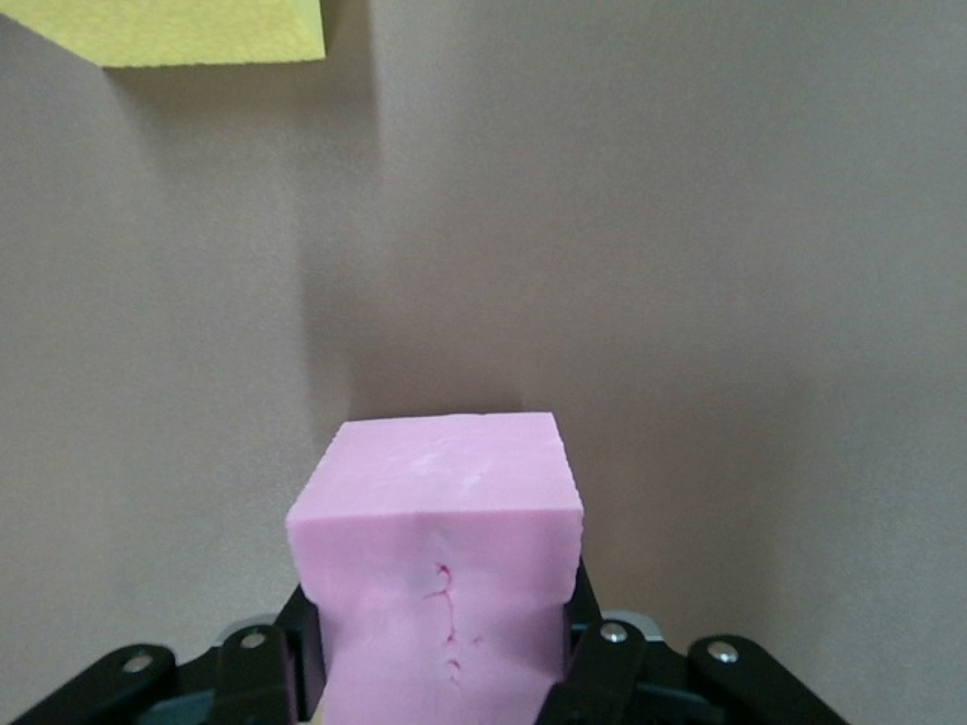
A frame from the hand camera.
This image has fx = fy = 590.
### I'm trying to aim at the yellow block seen at (115, 33) — tell me the sideways and up/down shift. Use cm. No need to be exact.
left 8, then up 14

### As the gripper's camera sees it, which way, up or down, to aim at the pink block seen at (434, 527)?
up

### How far off is the yellow block seen at (115, 33) from whoever took this picture, in cm? No need to be exact. Number only.
13

